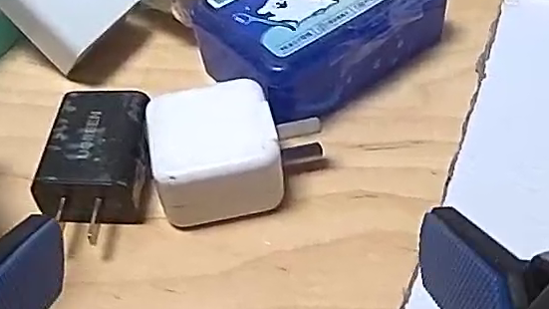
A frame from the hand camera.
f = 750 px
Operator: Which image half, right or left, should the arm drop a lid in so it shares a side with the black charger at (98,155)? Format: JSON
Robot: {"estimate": "left"}
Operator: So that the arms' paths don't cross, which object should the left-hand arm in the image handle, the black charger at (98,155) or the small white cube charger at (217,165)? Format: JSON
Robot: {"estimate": "the black charger"}
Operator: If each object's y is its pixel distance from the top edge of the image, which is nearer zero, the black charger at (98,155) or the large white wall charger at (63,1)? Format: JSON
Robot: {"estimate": "the large white wall charger"}
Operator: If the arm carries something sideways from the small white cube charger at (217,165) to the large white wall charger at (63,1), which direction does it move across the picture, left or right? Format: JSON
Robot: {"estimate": "left"}
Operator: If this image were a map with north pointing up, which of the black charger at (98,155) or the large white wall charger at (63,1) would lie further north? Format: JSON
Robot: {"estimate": "the large white wall charger"}
